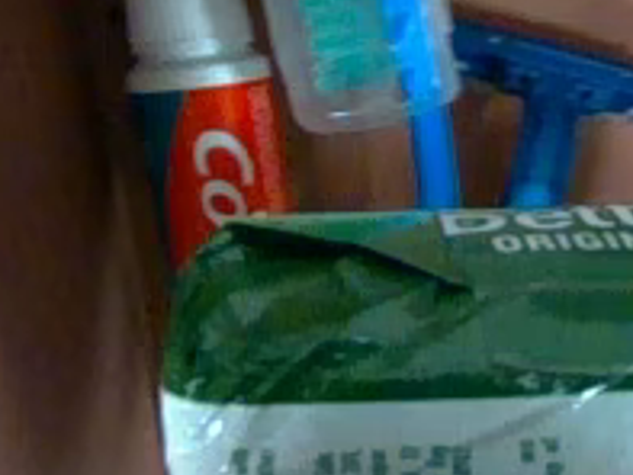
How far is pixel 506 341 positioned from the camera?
0.060 m

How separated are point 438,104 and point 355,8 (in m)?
0.018

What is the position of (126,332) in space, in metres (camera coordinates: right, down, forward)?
(-0.030, 0.016, 0.186)

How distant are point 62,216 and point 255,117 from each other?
0.110ft

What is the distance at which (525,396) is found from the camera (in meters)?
0.057

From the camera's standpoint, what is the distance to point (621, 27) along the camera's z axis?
17.8 cm

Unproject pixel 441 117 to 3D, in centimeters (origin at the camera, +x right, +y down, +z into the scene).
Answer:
(2.0, -1.8, 16.2)

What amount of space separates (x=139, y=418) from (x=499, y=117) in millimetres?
81

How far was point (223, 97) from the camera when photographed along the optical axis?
0.569 feet

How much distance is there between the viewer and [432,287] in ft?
0.213

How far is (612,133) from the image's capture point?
0.596ft

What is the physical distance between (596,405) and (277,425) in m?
0.018

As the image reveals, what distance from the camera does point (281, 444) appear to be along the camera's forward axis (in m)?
0.060

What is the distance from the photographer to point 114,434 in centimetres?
17.2

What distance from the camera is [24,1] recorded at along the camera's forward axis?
16.0cm

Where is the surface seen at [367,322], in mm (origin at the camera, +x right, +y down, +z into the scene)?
(3, 5, 63)

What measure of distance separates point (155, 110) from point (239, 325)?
0.116 meters
